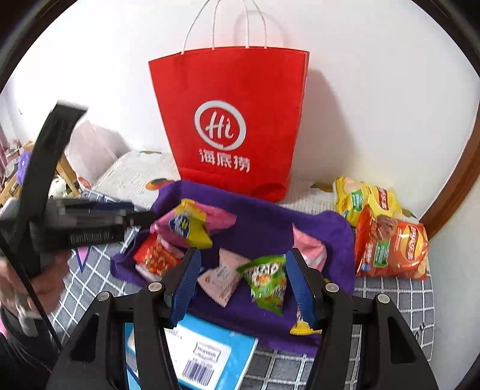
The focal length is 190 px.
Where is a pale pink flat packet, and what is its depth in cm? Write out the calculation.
Pixel: (222, 276)
Edges: (210, 269), (237, 284)
Span in pixels = sqrt((237 - 210)**2 + (284 - 269)**2) = 31 px
Real span ~ 4.2 cm
Depth = focal length * real span / span in pixels = 190 * 4.2 / 31 = 25.7 cm
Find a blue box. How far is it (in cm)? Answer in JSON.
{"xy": [207, 351], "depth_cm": 14.3}
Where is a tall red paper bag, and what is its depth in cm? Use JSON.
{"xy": [231, 120], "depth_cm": 23.8}
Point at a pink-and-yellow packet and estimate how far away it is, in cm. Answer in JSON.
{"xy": [192, 222], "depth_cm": 25.6}
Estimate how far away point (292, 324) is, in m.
0.207
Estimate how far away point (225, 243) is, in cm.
29.2
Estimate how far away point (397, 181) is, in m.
0.334
